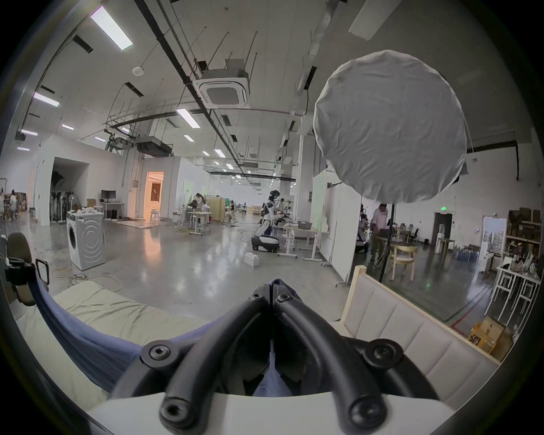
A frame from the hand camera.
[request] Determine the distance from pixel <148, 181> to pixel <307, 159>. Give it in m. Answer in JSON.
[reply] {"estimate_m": 6.99}
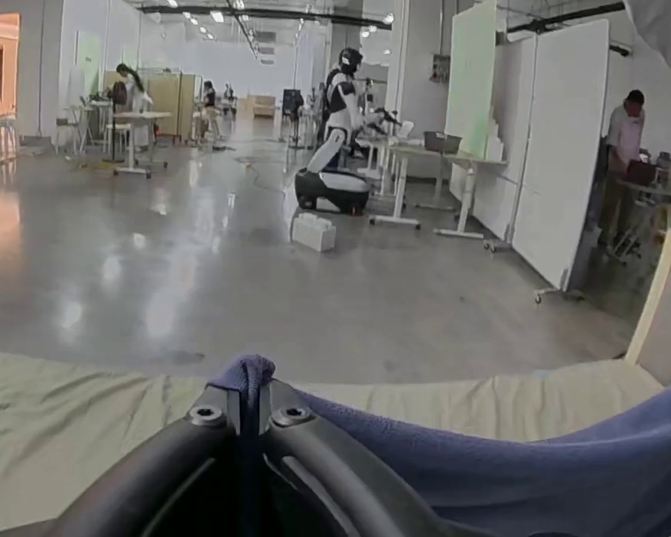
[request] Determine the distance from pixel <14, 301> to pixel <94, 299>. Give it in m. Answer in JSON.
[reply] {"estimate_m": 0.43}
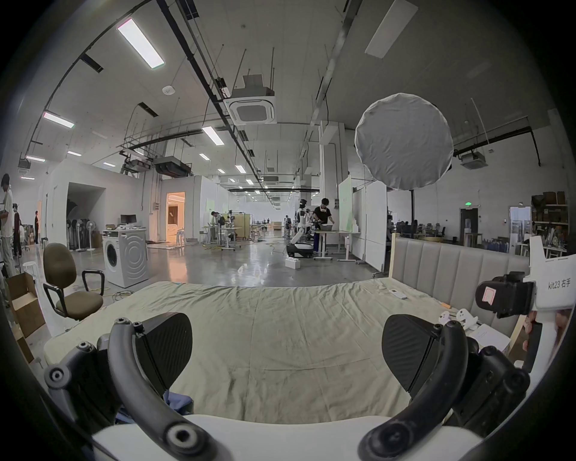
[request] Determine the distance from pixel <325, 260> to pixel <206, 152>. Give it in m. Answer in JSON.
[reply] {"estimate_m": 7.16}
